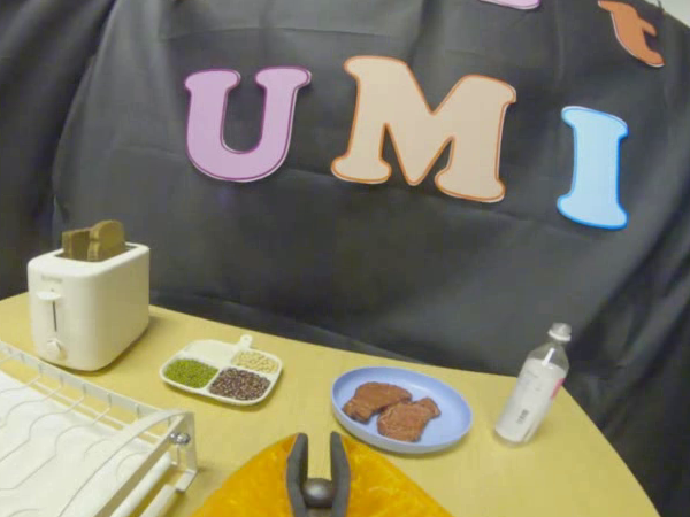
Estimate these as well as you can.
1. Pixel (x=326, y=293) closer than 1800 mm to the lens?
yes
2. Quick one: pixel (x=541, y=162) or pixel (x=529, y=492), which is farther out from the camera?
pixel (x=541, y=162)
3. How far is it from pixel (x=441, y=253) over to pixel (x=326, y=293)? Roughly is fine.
271 mm
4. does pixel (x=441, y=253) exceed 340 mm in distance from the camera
yes
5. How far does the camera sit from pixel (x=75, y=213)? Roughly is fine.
866 mm
